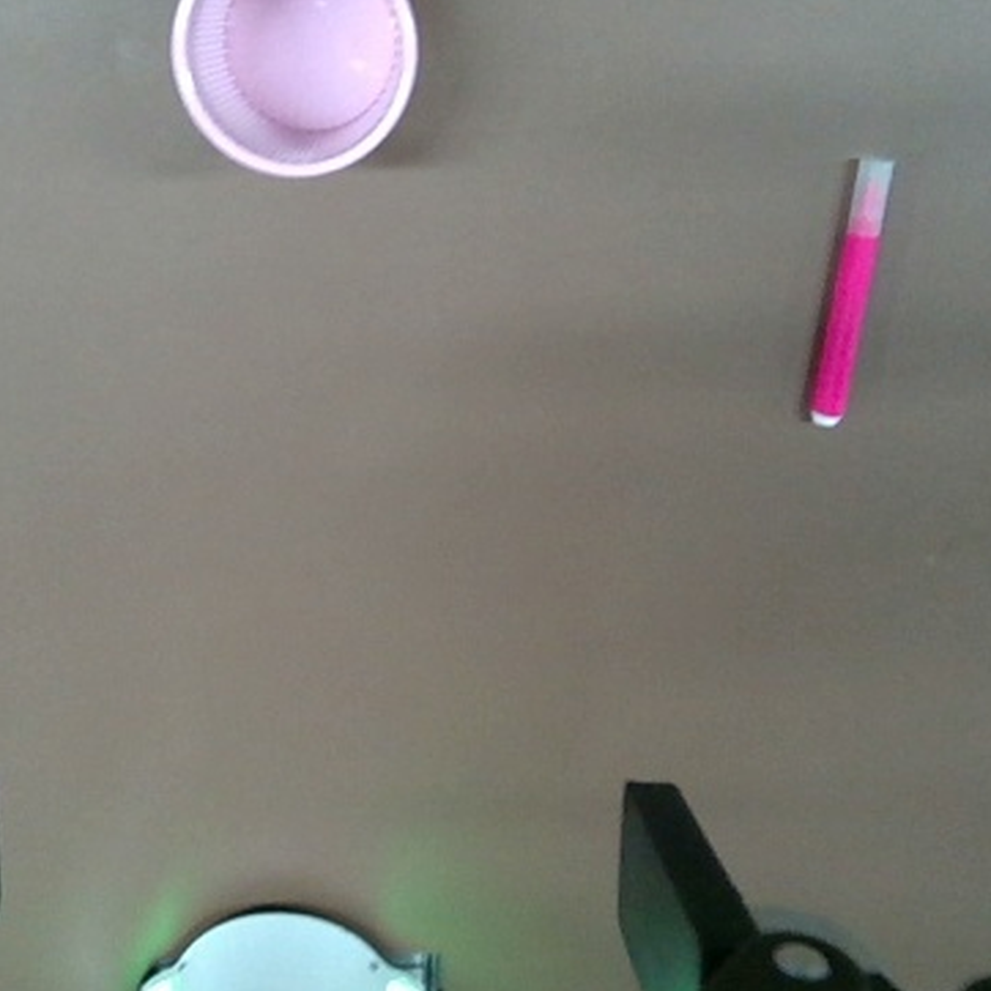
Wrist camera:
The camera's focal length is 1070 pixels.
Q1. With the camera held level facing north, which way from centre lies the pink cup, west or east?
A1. West.

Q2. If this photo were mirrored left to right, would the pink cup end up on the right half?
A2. Yes.

